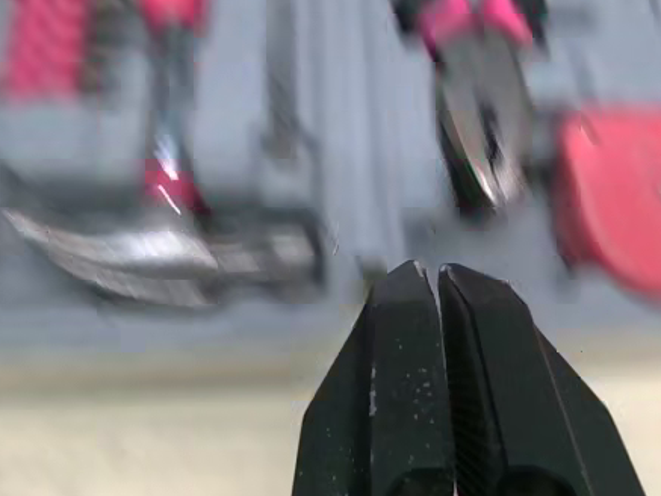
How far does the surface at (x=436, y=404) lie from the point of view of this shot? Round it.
Roughly 6 centimetres from the viewpoint.
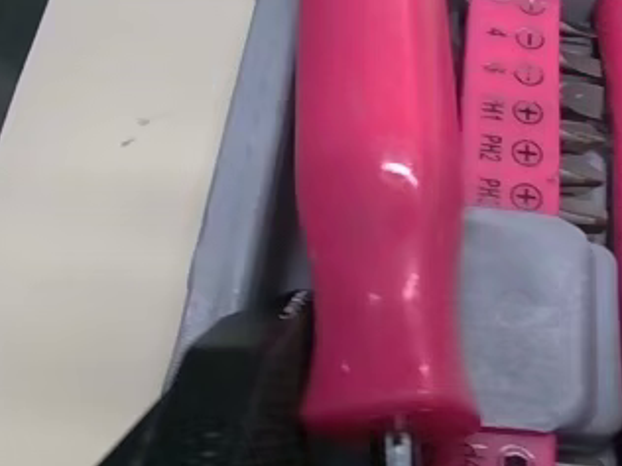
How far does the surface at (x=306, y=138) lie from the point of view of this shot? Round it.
Roughly 11 centimetres from the viewpoint.
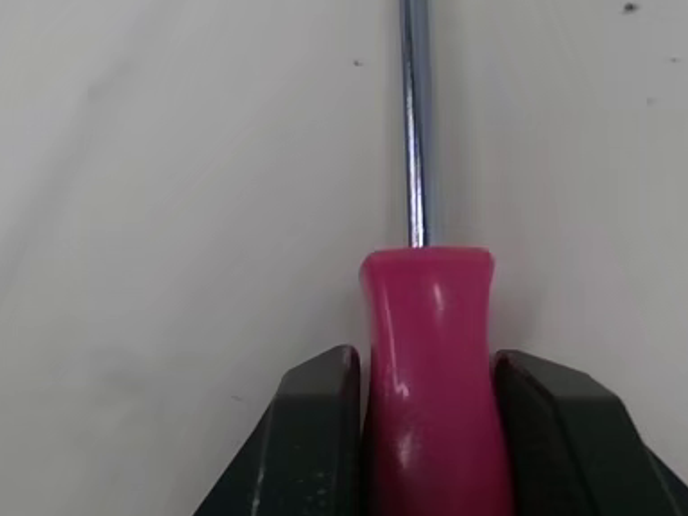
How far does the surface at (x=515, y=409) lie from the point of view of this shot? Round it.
Roughly 8 centimetres from the viewpoint.
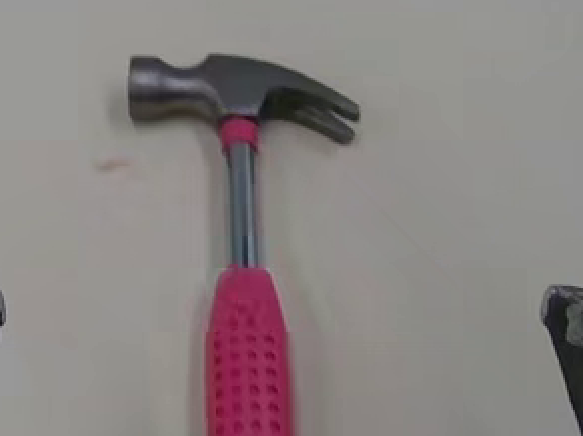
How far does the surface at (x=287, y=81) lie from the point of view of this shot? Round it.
Roughly 25 centimetres from the viewpoint.
